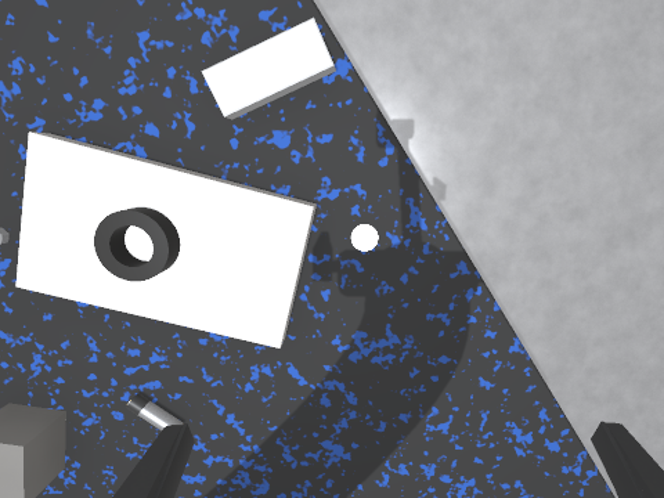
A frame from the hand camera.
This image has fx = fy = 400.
Does the coin near (364, 237) sit beyond the 50 cm mark from the camera?
[A] No [B] Yes
=> [A]
Depth-wise, the box near (209, 217) or the spot at (513, 497): which comes first?
[A] the box near (209, 217) [B] the spot at (513, 497)
=> [A]
Guess how far the battery near (151, 412) is from the lens.
[A] 12 cm [B] 38 cm [C] 21 cm
=> [B]
What's the camera's distance to the block near (269, 69)?
[A] 3 cm [B] 30 cm [C] 7 cm [D] 14 cm
=> [B]
Does the spot at (415, 292) appear closer to the camera than the spot at (554, 132) in this picture?
[A] No [B] Yes
=> [B]
Distance of the spot at (643, 426) from the lens?
[A] 60 cm [B] 190 cm [C] 107 cm
=> [C]
Check whether the distance from the camera to the spot at (94, 121) exceeds 20 cm.
[A] Yes [B] No
=> [A]
